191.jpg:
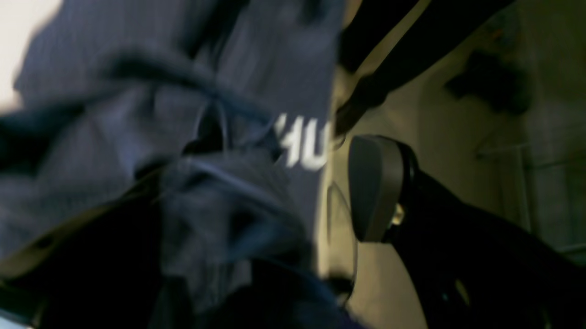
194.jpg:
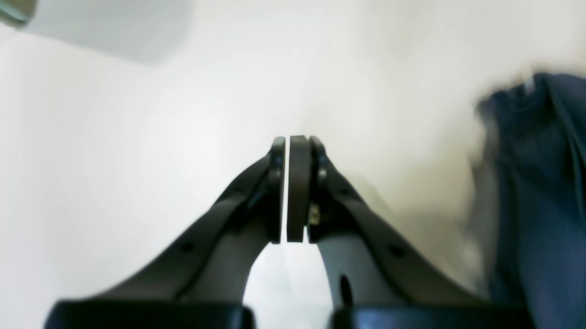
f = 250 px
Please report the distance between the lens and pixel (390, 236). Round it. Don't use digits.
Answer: seven centimetres
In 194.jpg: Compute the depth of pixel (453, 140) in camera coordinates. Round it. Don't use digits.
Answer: seventeen centimetres
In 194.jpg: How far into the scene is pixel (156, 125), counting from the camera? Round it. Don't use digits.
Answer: seventeen centimetres
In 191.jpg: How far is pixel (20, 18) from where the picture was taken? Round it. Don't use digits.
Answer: sixteen centimetres
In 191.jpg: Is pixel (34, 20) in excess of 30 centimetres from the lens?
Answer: no
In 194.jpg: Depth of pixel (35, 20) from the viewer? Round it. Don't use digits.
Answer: eighteen centimetres
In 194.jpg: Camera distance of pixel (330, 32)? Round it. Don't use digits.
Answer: eighteen centimetres
